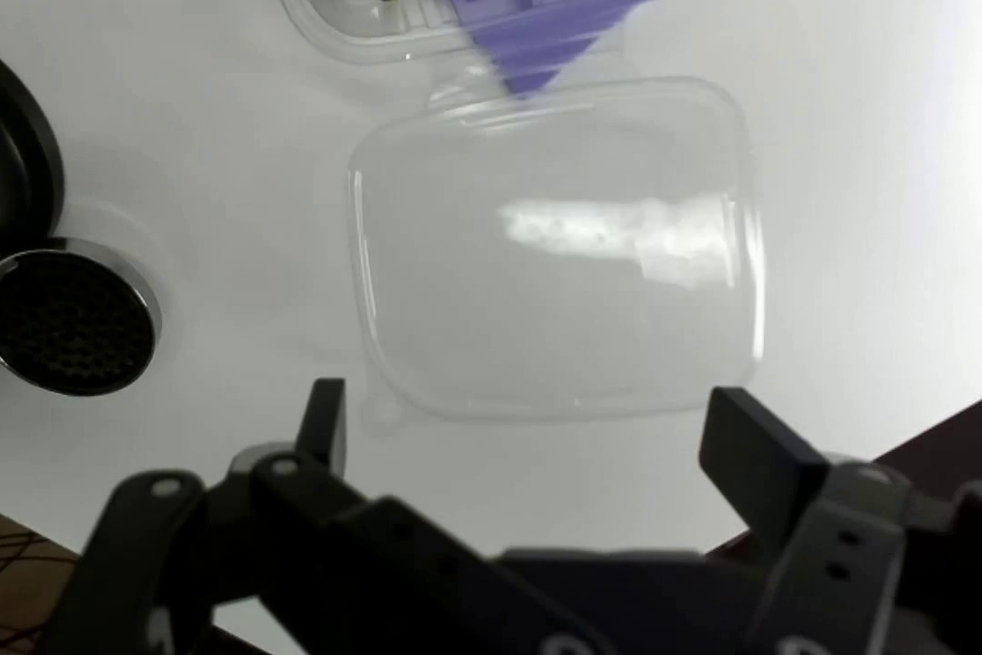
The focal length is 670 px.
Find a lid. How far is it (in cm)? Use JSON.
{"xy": [559, 253], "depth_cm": 38.3}
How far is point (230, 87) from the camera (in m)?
0.329
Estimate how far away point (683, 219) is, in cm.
37.5
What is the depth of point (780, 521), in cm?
13.0
